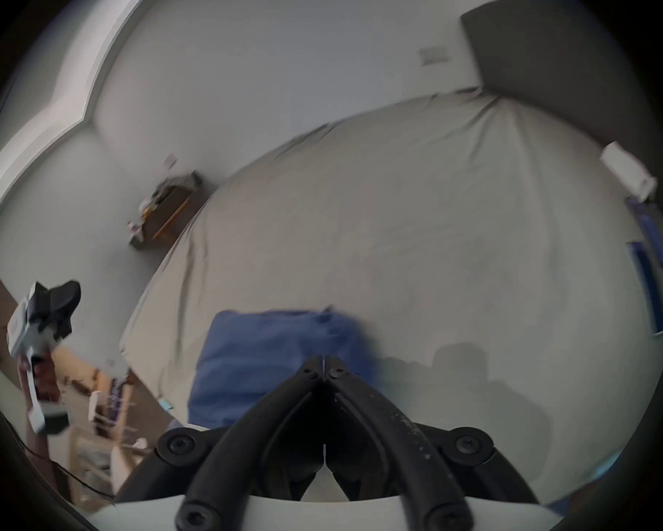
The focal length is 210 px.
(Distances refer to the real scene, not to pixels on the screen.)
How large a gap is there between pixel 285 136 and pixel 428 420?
1527 mm

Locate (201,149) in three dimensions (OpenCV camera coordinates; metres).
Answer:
(-1.052, -0.954, 1.306)

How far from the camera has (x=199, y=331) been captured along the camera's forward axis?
1.184 feet

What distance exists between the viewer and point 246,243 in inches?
19.80

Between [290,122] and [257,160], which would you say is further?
[257,160]

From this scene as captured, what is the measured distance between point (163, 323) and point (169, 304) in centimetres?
7.9

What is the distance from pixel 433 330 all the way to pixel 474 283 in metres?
0.073

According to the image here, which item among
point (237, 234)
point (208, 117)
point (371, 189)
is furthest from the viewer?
point (208, 117)

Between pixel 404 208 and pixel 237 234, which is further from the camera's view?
pixel 237 234

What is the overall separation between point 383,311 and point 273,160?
113.3 cm

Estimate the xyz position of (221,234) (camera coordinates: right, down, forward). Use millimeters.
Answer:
(-379, -106, 646)

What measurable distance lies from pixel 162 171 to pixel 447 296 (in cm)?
240.1

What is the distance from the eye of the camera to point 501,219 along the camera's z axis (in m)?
0.227

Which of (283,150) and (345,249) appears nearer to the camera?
(345,249)

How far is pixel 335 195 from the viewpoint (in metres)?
0.453

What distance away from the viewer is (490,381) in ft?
0.434

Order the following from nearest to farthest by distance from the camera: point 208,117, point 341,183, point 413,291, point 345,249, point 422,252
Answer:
point 413,291, point 422,252, point 345,249, point 341,183, point 208,117

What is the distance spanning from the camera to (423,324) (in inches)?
7.87

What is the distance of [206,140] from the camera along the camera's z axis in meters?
1.244

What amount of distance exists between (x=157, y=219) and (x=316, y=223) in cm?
151.0

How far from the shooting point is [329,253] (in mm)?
336

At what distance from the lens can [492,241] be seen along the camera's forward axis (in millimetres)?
215

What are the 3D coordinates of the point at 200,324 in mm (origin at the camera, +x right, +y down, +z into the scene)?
(-279, 125, 375)
